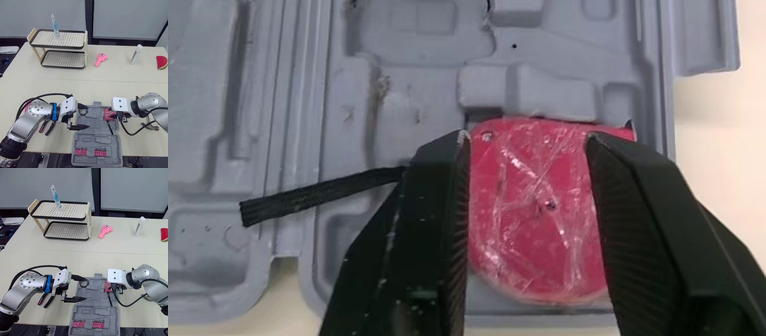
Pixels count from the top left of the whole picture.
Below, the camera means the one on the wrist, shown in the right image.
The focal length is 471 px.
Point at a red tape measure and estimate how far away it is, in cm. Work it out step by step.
Location: (535, 213)
Opposite edges: (536, 303), (554, 120)
Size in pixels = √((554 - 536)² + (303 - 120)²) = 184 px
Actual size ≈ 5.7 cm
Depth = focal length · actual size / size in pixels = 471 · 5.7 / 184 = 14.6 cm
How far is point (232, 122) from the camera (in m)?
0.153
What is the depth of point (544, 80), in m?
0.159
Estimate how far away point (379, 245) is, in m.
0.065
